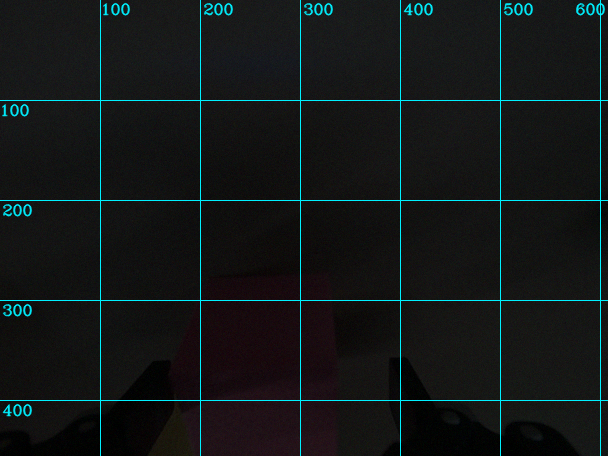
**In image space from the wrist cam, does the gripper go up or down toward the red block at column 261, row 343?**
Up

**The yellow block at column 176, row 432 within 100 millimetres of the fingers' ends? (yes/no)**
Yes

